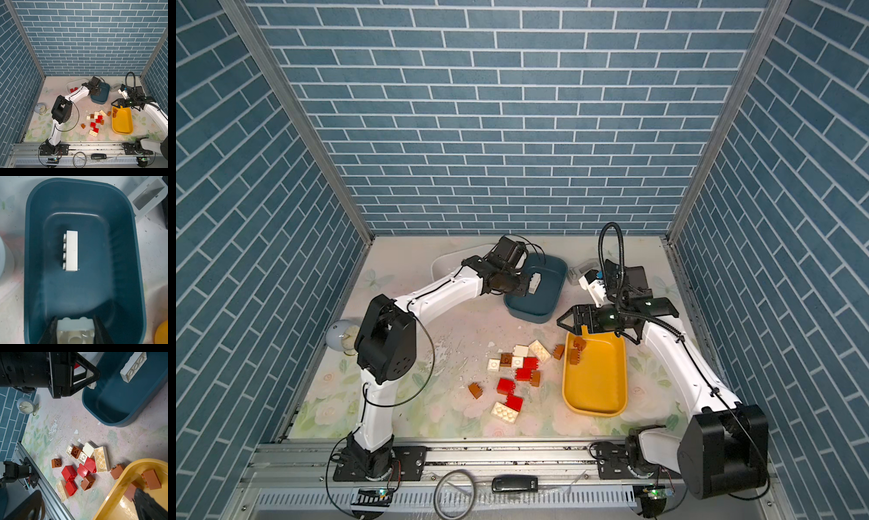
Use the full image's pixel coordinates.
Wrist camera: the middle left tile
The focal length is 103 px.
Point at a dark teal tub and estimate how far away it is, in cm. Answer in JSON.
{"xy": [122, 256], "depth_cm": 18.3}
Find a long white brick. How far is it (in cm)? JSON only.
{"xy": [71, 250], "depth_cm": 17.1}
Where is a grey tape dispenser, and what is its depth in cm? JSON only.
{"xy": [149, 195], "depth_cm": 21.9}
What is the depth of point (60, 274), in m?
0.194
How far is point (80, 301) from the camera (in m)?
0.194
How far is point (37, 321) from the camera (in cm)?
14.8
